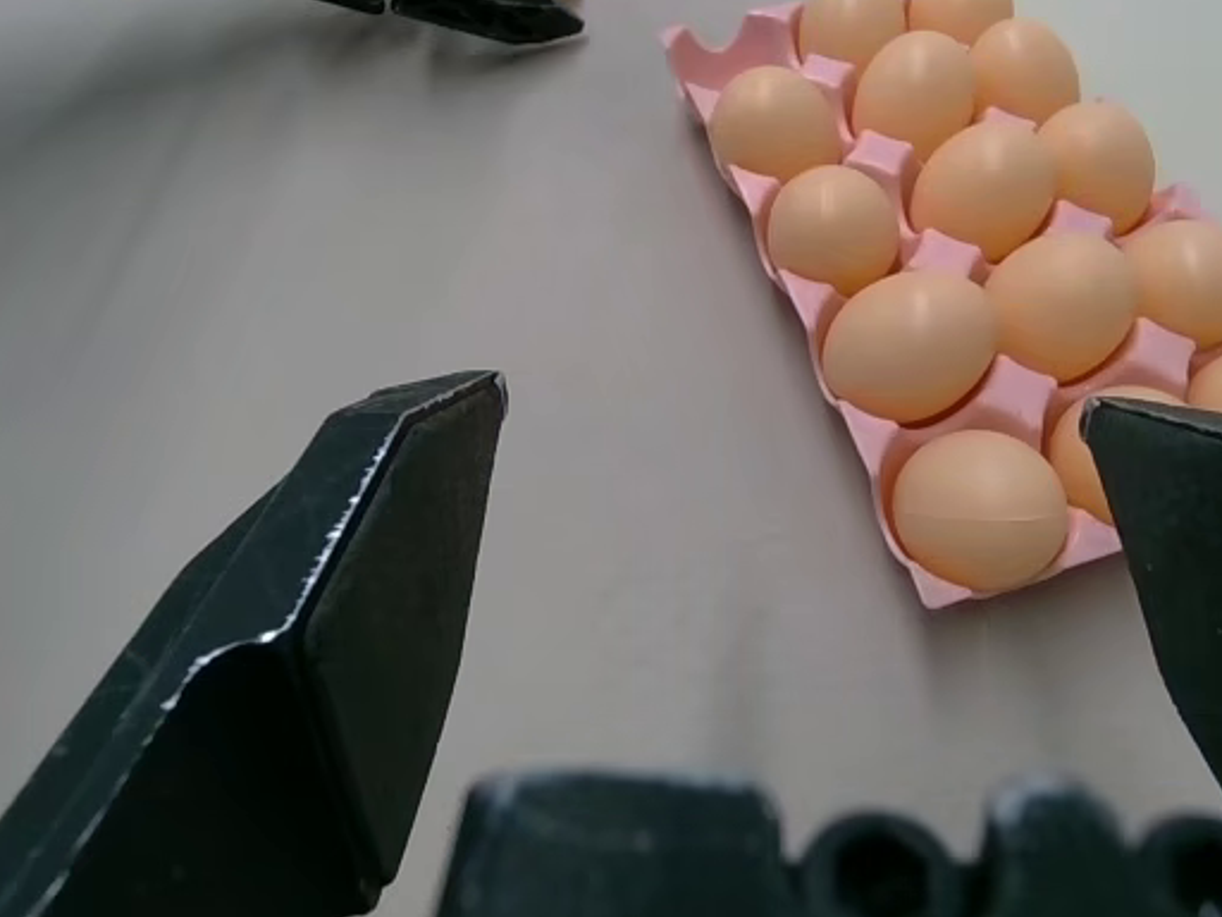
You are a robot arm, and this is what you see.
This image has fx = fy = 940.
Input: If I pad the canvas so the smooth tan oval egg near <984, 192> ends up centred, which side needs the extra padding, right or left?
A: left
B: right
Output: B
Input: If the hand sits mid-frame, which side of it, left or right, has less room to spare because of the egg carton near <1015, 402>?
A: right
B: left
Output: A
